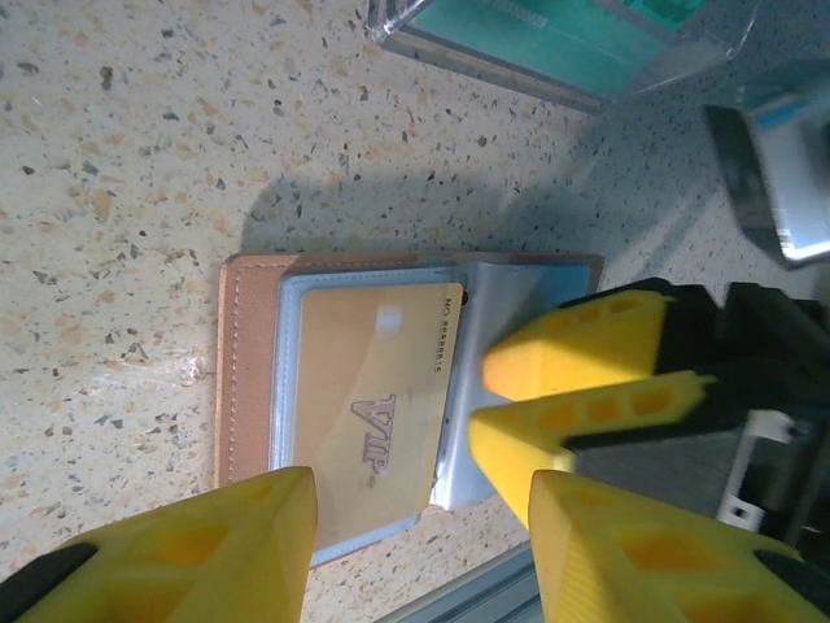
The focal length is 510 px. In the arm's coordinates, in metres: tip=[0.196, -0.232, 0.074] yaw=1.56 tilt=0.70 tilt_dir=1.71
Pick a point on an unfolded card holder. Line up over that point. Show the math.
Unfolded card holder: at (248, 377)
Spot straight below the gripper: (289, 382)
Error right in the image ~ -0.009 m
Error up in the image ~ 0.003 m
Image right, in the arm's axes = (cos(yaw), sin(yaw)) = (cos(1.56), sin(1.56)) = (0.011, 1.000)
Image up, in the arm's axes = (-sin(yaw), cos(yaw)) = (-1.000, 0.011)
Move = error right * image right + error up * image up = -0.009 * (0.011, 1.000) + 0.003 * (-1.000, 0.011) = (-0.003, -0.009) m
Target = tip + move = (0.196, -0.232) + (-0.003, -0.009) = (0.193, -0.241) m
Length of the move = sqrt((-0.003)**2 + (-0.009)**2) = 0.009 m
Lined up before the move (within 0.02 m)? 0.009 < 0.02, so yes
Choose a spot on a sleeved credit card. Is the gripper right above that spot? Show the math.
Sleeved credit card: at (370, 409)
Spot straight below the gripper: (289, 382)
Error right in the image ~ 0.024 m
Error up in the image ~ -0.017 m
Image right, in the arm's axes = (cos(yaw), sin(yaw)) = (cos(1.56), sin(1.56)) = (0.011, 1.000)
Image up, in the arm's axes = (-sin(yaw), cos(yaw)) = (-1.000, 0.011)
Move = error right * image right + error up * image up = 0.024 * (0.011, 1.000) + (-0.017) * (-1.000, 0.011) = (0.017, 0.024) m
Target = tip + move = (0.196, -0.232) + (0.017, 0.024) = (0.213, -0.208) m
Length of the move = sqrt(0.017**2 + 0.024**2) = 0.029 m
Lined up (within 0.02 m)? 0.029 >= 0.02, so no
